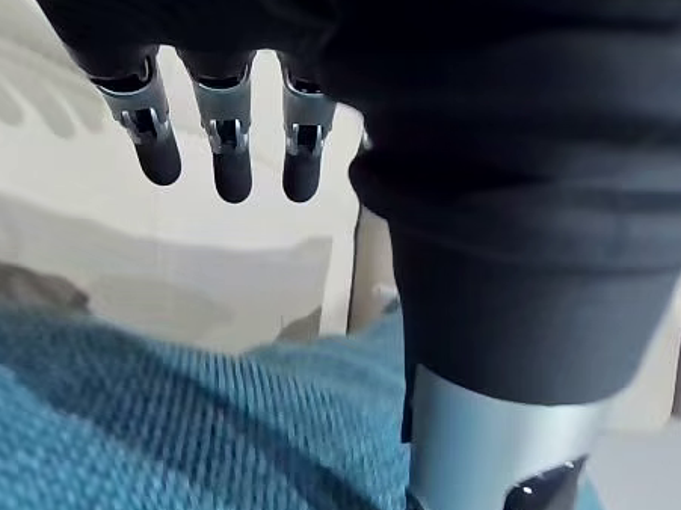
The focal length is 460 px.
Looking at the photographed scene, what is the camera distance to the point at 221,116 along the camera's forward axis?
14.8 centimetres

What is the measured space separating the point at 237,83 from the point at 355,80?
3.34 inches

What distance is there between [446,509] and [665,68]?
6.9 centimetres

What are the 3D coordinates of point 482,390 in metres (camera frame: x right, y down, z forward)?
(0.021, 0.020, 0.068)

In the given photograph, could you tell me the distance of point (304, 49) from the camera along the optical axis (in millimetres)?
73

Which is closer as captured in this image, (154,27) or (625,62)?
(625,62)

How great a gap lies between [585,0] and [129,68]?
0.092 meters

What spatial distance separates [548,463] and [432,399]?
1.8cm

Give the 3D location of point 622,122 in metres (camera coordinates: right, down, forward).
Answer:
(0.029, -0.014, 0.049)

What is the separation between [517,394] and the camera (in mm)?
66

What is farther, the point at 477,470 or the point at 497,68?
the point at 477,470

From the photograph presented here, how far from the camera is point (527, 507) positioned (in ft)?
0.234

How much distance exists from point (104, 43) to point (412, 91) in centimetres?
6.2

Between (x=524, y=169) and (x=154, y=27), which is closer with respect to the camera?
(x=524, y=169)

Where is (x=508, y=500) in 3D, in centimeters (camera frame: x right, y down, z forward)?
(2.6, 3.7, 7.1)

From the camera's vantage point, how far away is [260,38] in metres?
0.076

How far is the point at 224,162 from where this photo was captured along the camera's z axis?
6.49 inches

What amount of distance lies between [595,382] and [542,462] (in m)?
0.014

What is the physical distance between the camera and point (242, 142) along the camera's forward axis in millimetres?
162

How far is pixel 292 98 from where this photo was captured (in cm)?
13.6

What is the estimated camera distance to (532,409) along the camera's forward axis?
6.6 cm
